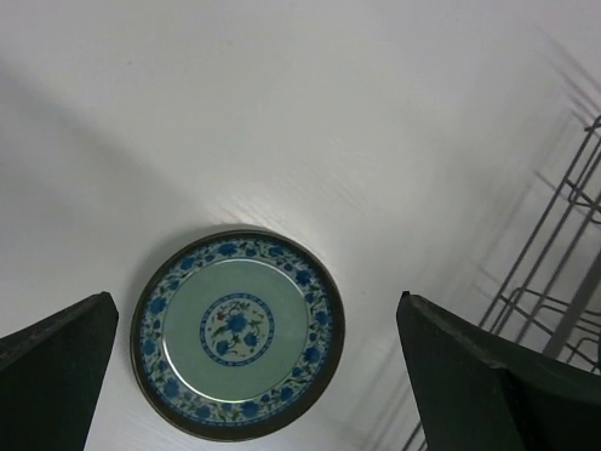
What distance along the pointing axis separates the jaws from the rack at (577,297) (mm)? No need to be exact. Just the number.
153
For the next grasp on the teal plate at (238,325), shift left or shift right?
left
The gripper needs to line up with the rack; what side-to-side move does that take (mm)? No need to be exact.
right 281
